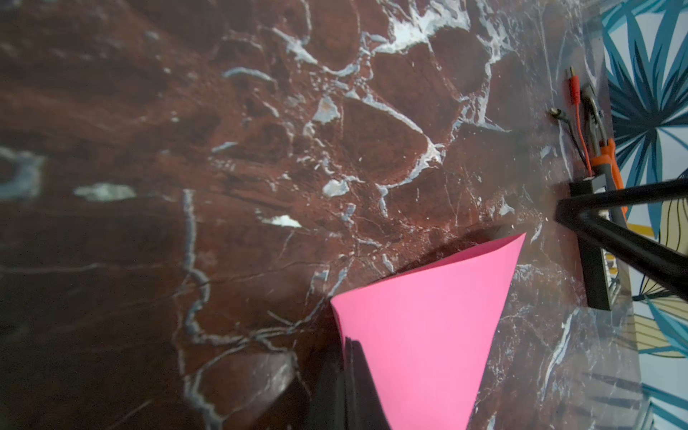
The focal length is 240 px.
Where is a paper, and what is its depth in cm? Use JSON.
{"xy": [421, 320], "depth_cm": 12.5}
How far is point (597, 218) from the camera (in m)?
0.166
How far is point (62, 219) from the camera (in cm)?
6.0
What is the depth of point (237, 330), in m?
0.080
